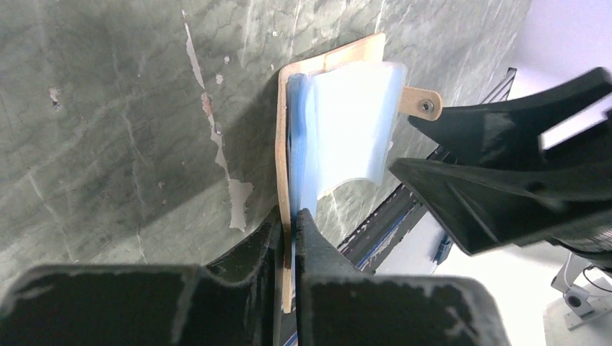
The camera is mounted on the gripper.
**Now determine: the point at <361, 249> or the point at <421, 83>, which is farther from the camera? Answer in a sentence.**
It's the point at <361, 249>.

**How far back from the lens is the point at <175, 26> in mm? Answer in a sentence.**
It's roughly 113 mm from the lens.

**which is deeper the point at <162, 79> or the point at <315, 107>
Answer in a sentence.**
The farther one is the point at <315, 107>.

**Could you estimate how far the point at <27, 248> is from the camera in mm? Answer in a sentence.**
It's about 105 mm away.

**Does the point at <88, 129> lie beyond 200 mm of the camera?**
no

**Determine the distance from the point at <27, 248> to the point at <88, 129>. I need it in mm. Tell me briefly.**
Close to 46 mm.

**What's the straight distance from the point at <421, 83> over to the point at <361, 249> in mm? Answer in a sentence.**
I get 185 mm.

